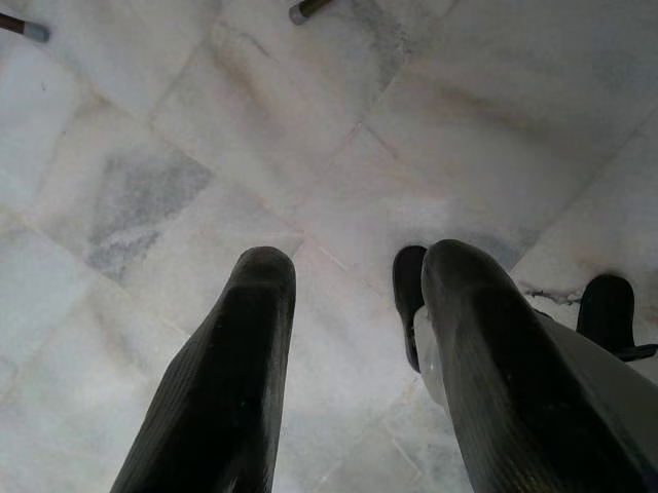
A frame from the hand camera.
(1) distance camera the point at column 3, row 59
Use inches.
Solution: roughly 27.4 in
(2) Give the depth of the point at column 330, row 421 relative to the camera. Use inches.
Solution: roughly 26.1 in
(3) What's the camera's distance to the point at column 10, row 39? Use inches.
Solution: roughly 27.3 in
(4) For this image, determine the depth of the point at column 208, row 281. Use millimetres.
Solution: roughly 670 mm
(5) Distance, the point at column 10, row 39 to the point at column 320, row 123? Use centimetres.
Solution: roughly 54.6 cm
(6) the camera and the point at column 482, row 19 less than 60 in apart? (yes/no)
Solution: yes
